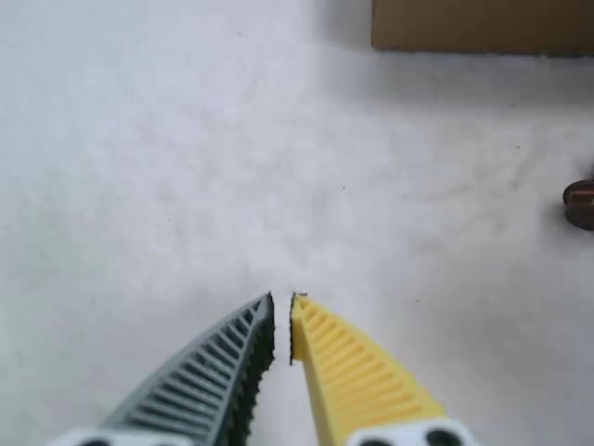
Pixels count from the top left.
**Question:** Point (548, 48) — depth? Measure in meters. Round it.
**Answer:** ~0.18 m

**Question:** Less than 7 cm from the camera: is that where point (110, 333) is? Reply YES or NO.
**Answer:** NO

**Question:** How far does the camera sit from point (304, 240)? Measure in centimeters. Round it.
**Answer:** ~17 cm

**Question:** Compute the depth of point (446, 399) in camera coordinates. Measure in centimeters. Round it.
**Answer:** ~14 cm

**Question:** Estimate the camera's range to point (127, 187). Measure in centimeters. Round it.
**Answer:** ~18 cm

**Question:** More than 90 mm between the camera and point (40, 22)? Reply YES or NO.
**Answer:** YES

